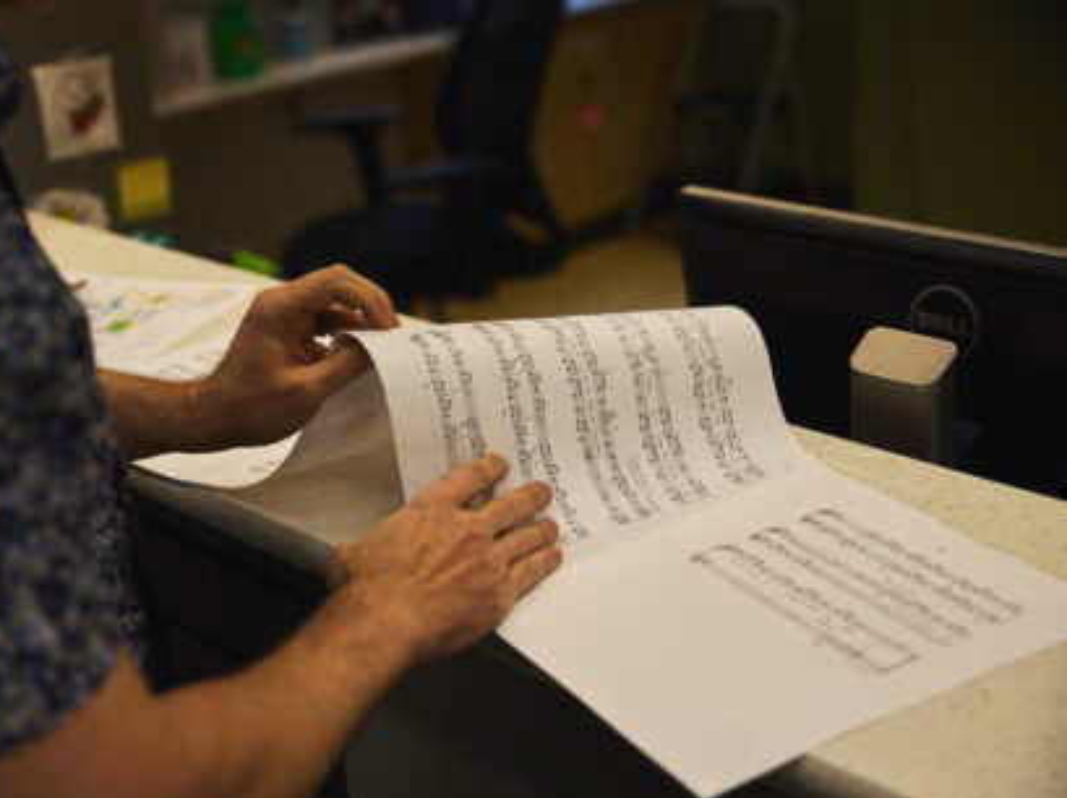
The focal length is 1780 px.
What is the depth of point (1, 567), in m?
0.902
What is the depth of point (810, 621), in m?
1.071
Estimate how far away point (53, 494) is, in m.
0.921
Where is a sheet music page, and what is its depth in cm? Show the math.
Position in the image: (590, 408)
Endpoints: (387, 397), (783, 423)
Apparent span = √((783 - 387)² + (423 - 397)²) = 397 px
Real span ≈ 26.6 cm
Depth = focal length × real span / apparent span = 1780 × 26.6 / 397 = 119.3 cm
